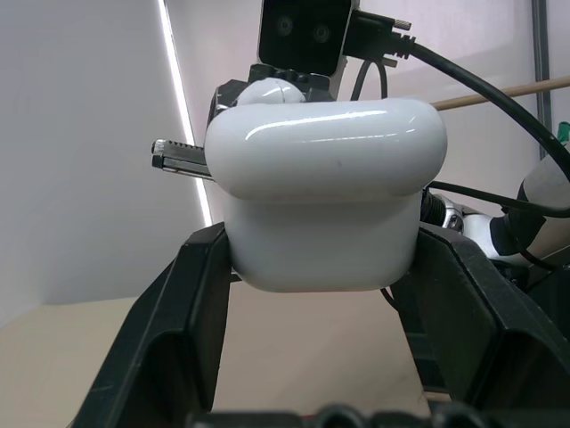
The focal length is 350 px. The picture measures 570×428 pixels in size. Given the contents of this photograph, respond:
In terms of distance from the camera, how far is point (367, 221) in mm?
83

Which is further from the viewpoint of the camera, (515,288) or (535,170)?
(535,170)

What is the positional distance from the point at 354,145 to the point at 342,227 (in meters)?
0.023

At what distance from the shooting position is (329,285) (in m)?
0.091

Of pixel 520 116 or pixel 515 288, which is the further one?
pixel 520 116

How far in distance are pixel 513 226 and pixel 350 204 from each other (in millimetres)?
258

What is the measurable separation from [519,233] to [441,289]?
24.7 cm

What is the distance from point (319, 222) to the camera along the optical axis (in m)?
0.084

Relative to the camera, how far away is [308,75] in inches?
6.31

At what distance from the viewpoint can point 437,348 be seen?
0.077 metres

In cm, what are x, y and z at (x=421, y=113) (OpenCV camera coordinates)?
(2.7, -2.0, 6.9)

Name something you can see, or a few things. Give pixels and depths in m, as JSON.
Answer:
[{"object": "case", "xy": [326, 191], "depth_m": 0.072}]

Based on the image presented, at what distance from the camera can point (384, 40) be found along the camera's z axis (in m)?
0.167

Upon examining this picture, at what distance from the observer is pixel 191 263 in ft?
0.240

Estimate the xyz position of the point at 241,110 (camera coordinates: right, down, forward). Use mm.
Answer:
(-9, -22, 73)

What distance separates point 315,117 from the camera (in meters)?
0.069

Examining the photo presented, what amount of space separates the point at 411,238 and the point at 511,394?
37 millimetres
